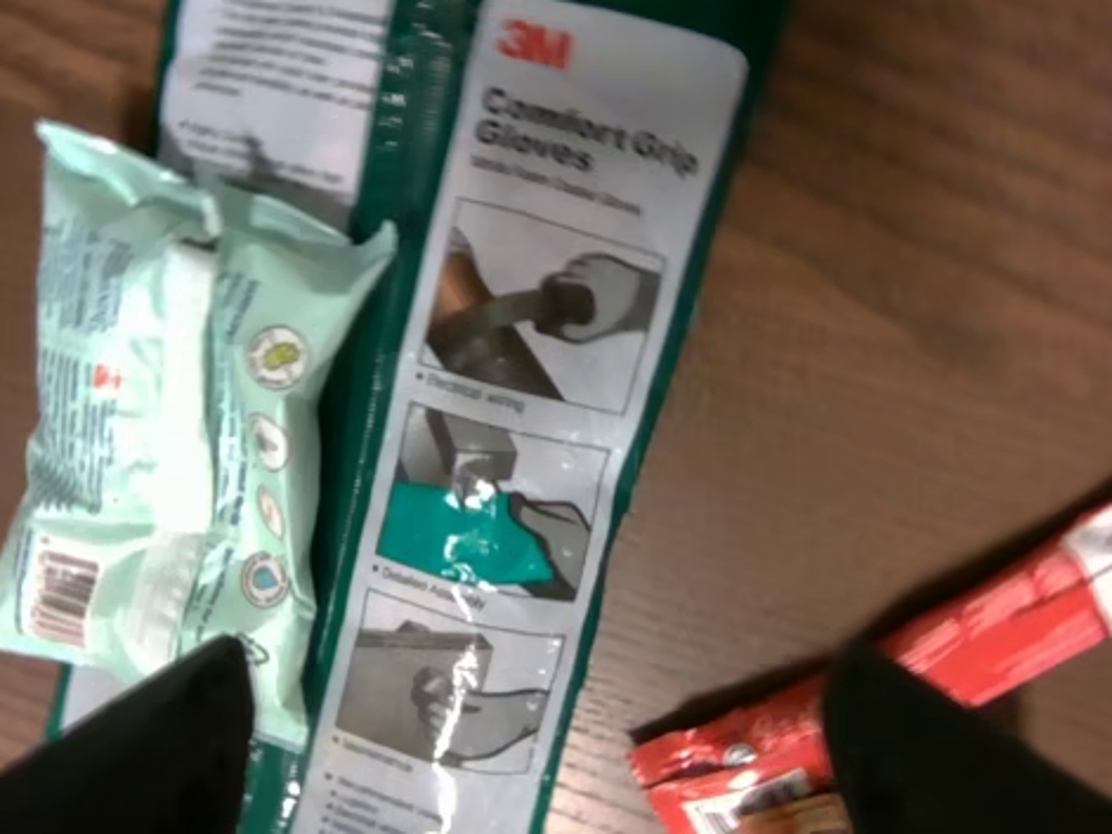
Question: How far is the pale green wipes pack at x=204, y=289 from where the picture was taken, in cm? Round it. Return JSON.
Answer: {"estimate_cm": 16}

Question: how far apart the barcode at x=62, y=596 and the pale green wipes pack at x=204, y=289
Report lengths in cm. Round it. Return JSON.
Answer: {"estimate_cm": 8}

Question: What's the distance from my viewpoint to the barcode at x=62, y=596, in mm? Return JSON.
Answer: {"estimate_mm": 176}

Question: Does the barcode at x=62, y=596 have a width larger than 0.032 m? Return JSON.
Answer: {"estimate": false}

